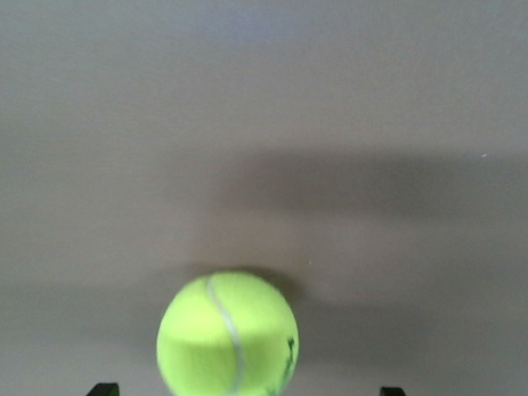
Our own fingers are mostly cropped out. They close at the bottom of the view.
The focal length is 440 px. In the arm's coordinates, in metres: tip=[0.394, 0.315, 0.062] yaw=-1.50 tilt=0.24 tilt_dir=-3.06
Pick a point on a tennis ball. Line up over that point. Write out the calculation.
Tennis ball: at (227, 346)
Where the gripper would land: (254, 382)
Gap right in the image ~ -0.009 m
Gap up in the image ~ 0.015 m
Image right, in the arm's axes = (cos(yaw), sin(yaw)) = (cos(-1.50), sin(-1.50)) = (0.071, -0.997)
Image up, in the arm's axes = (-sin(yaw), cos(yaw)) = (0.997, 0.071)
Move = gap right * image right + gap up * image up = -0.009 * (0.071, -0.997) + 0.015 * (0.997, 0.071) = (0.014, 0.010) m
Goal = tip + move = (0.394, 0.315) + (0.014, 0.010) = (0.408, 0.325) m
Distance to move = sqrt(0.014**2 + 0.010**2) = 0.017 m
Already lined up (within 0.02 m)? 0.017 < 0.02, so yes
